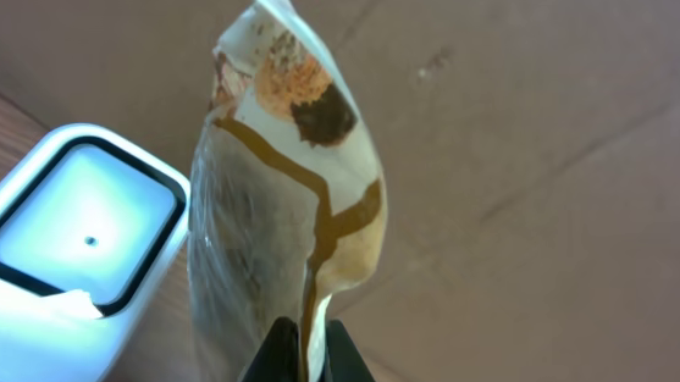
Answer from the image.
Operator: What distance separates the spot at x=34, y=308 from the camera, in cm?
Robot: 16.9 centimetres
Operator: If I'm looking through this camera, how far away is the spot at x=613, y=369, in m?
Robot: 0.319 metres
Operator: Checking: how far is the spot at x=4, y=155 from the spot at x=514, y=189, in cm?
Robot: 33.7 centimetres
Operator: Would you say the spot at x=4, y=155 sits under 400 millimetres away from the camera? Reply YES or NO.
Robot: YES
